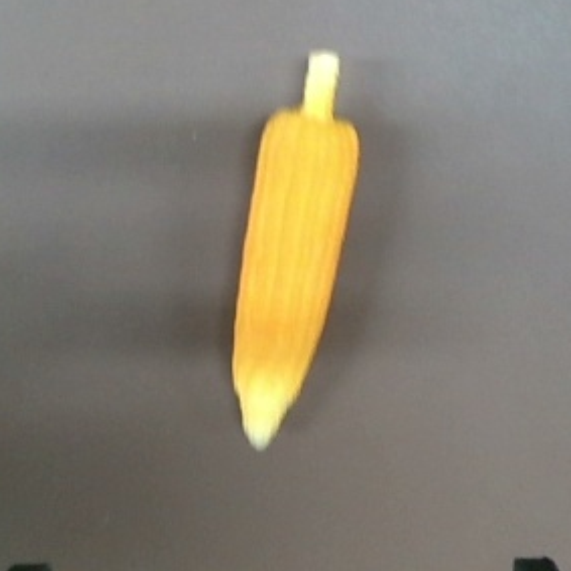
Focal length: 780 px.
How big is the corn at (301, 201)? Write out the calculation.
Actual size ~ 21.3 cm
Edges: (260, 449), (326, 53)
Size in the image = sqrt((326 - 260)**2 + (449 - 53)**2) = 401 px
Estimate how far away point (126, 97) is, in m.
0.409
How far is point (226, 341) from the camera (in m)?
0.441
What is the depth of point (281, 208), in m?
0.379
